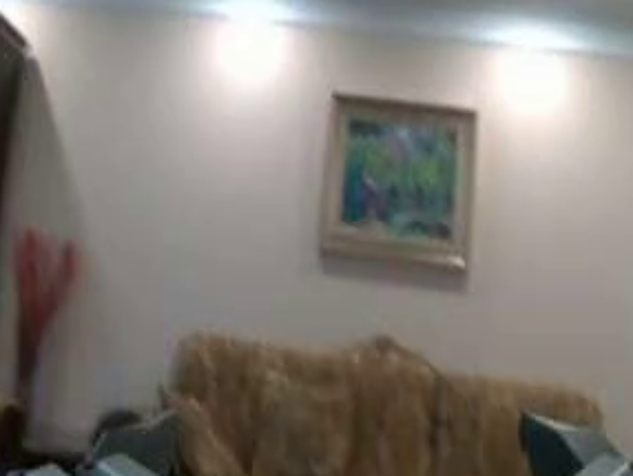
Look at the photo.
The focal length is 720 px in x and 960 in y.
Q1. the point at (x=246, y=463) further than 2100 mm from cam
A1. yes

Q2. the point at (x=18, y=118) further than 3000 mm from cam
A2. yes

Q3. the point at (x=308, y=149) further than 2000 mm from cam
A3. yes

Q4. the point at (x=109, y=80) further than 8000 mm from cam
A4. no

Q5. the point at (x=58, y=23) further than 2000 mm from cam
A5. yes

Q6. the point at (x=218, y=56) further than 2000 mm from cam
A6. yes

